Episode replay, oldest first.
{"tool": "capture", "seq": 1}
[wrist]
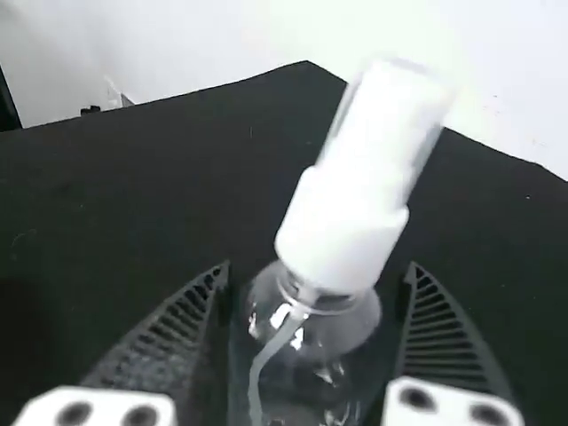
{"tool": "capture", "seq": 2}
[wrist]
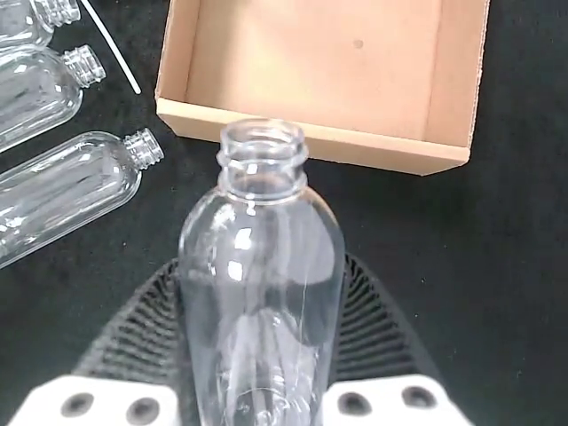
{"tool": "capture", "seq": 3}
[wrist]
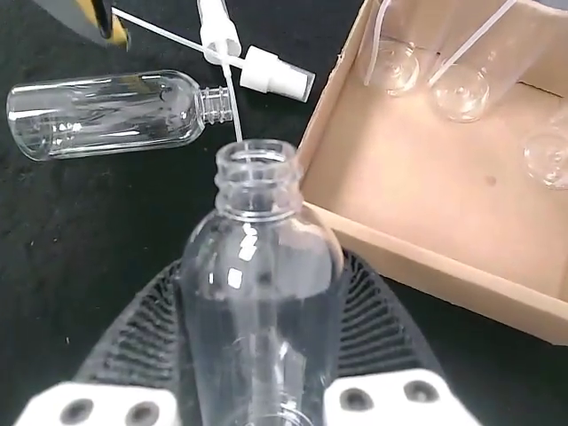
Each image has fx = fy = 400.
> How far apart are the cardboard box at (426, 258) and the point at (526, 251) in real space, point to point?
9.3 cm
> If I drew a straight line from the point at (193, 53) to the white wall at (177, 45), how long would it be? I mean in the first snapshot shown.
6.0 cm
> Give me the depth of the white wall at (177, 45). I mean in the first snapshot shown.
81.7 cm
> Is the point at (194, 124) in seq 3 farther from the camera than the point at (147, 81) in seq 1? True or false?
False
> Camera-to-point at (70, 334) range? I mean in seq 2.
23.2 cm
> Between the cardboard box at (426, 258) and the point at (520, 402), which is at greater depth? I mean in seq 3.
The point at (520, 402)
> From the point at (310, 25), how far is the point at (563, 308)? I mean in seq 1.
43.6 cm
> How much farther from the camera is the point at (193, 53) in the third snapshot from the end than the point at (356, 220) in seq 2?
53.7 cm
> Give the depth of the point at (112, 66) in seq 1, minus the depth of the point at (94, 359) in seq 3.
107.8 cm
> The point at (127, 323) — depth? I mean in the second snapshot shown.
9.5 cm
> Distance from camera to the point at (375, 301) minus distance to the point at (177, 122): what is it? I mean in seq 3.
-10.7 cm
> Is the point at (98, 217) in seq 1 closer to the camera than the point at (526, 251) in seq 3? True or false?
False
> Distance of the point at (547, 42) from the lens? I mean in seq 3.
20.9 cm
